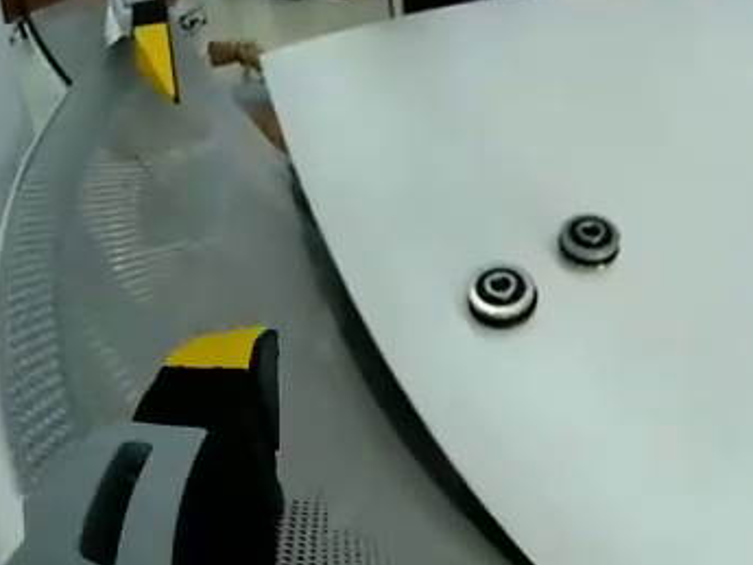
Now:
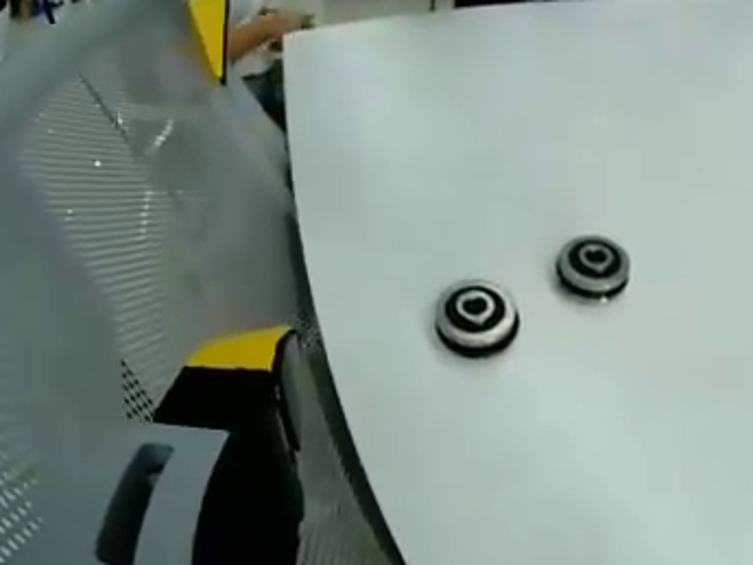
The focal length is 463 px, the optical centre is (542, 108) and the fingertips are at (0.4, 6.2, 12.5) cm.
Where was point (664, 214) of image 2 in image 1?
[642, 189]
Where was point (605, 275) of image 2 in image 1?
[600, 246]
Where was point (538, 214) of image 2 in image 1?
[533, 199]
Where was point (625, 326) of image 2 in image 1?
[625, 290]
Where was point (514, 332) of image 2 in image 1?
[534, 304]
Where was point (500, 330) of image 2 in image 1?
[523, 303]
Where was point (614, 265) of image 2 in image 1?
[606, 236]
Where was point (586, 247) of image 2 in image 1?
[581, 224]
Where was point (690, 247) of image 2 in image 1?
[669, 216]
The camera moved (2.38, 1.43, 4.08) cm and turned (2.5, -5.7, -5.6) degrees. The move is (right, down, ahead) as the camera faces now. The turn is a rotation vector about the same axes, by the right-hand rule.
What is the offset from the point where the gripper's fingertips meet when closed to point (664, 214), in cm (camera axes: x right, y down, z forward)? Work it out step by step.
Match in image 1: (642, 189)
Lens distortion: too large to triangulate
Estimated depth ≈ 32.5 cm
Right of the camera ≈ 9.0 cm
Down from the camera ≈ 7.8 cm
From the fingertips = (right, down, depth) - fingertips = (9.0, 7.8, 32.5) - (0.4, 6.2, 12.5) = (8.6, 1.6, 20.0) cm
Between the fingers? no
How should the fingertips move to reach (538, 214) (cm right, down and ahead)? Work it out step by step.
Match in image 1: (533, 199)
Lens distortion: small
With the camera's turn undone = (533, 199) rotated by (-2.5, 5.7, 5.6) degrees = (569, 221)
Parallax in x = 569 - 538 = 31 px
Pixels from centre = 569 - 542 = 27 px
Depth = (focal length × move right - pixels from centre × move ahead) / parallax = (463 × 2.38 - 27 × 4.08) / 31 = (1101.94 - 110.16) / 31 = 991.78 / 31 = 32.0 cm
Right of the camera ≈ -0.3 cm
Down from the camera ≈ 7.5 cm
From the fingertips = (right, down, depth) - fingertips = (-0.3, 7.5, 32.0) - (0.4, 6.2, 12.5) = (-0.7, 1.3, 19.5) cm
Between the fingers? no
